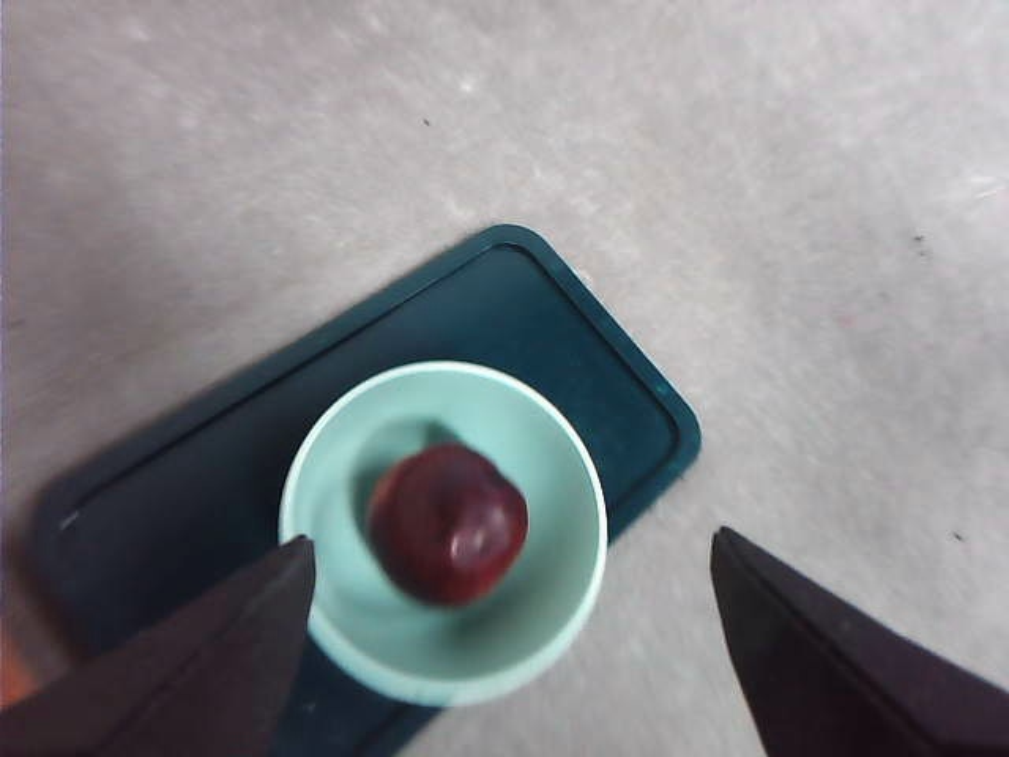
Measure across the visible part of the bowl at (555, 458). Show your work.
Actual size ≈ 12.9 cm
Edge pixels: (392, 369), (500, 695)
Size in the image = √((500 - 392)² + (695 - 369)²) = 343 px
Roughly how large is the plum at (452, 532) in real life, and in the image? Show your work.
Actual size ≈ 6.0 cm
Edge pixels: (389, 469), (500, 579)
Size in the image = √((500 - 389)² + (579 - 469)²) = 156 px
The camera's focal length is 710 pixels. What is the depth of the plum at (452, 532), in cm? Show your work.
Depth = focal length × actual size / size in the image = 710 × 6.0 / 156 = 27.3 cm
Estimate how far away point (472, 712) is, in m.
0.298
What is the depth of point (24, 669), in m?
0.256
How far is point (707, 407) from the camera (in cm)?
38.2
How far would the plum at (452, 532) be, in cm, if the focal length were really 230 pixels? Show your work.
Depth = focal length × actual size / size in the image = 230 × 6.0 / 156 = 8.8 cm
